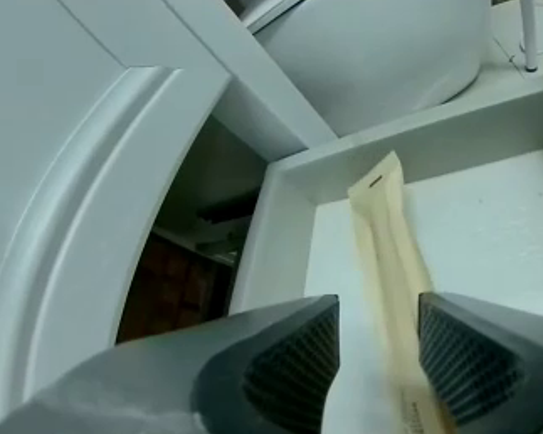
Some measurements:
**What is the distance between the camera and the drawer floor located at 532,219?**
The drawer floor located at 532,219 sits about 102mm away.

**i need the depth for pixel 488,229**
Estimated at 123mm.

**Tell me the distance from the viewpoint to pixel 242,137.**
Roughly 214mm.

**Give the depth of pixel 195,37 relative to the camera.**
It's 147mm away.

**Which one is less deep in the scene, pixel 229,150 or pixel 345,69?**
Pixel 229,150 sits closer.

